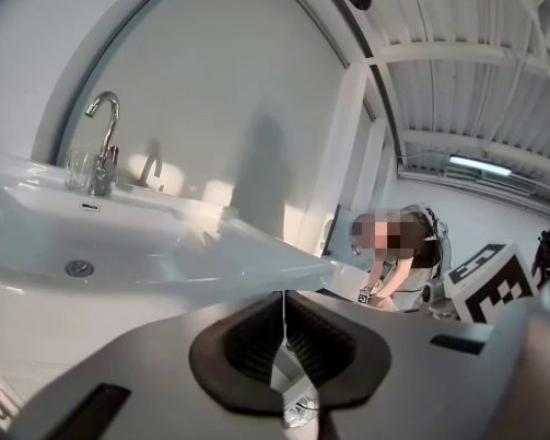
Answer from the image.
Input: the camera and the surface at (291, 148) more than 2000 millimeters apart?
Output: nope
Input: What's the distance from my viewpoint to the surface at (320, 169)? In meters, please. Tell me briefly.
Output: From the viewpoint of this photo, the surface at (320, 169) is 1.293 meters away.
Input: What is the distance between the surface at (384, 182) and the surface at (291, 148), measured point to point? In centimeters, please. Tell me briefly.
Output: Straight-line distance, the surface at (384, 182) to the surface at (291, 148): 219.1 centimeters.
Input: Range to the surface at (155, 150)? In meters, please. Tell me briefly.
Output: The estimated depth of the surface at (155, 150) from the camera is 0.535 meters.
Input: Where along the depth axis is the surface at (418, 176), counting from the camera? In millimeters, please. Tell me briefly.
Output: The camera sees the surface at (418, 176) at a depth of 2821 millimeters.
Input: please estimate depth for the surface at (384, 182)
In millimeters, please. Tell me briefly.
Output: The camera is separated from the surface at (384, 182) by 2376 millimeters.
